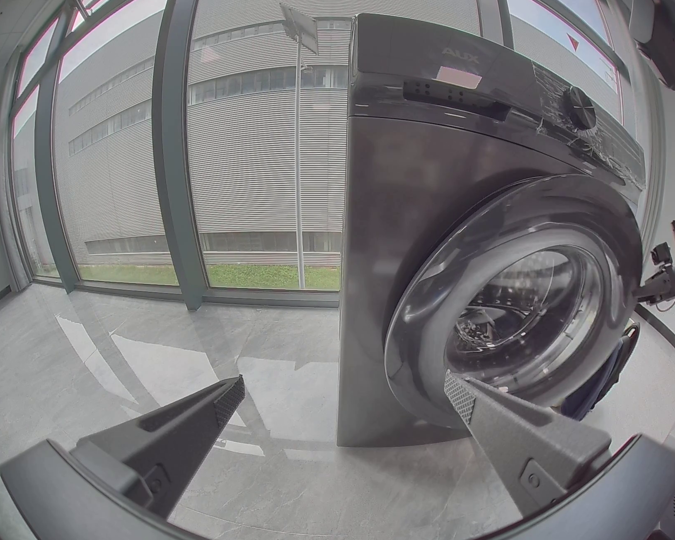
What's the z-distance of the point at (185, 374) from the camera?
667 millimetres
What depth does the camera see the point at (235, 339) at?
868 millimetres
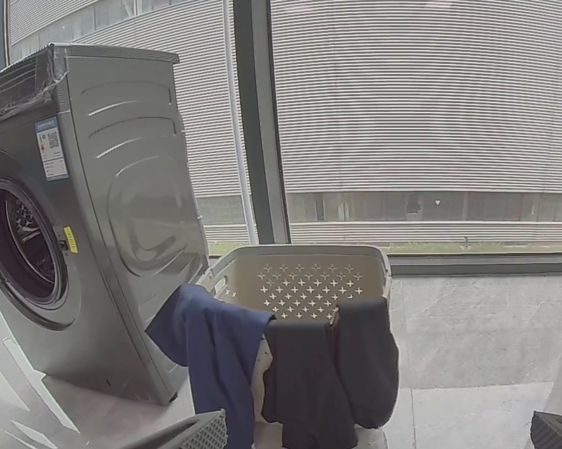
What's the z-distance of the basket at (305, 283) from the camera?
793 millimetres
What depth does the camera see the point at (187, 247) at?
926 millimetres
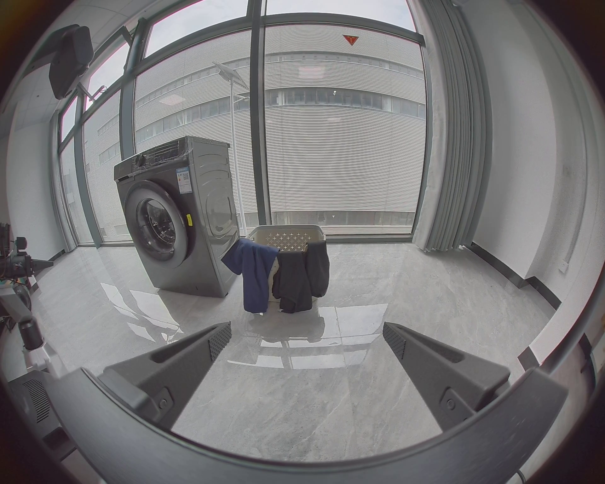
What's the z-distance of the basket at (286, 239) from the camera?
934 millimetres
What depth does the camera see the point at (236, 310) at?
784 millimetres
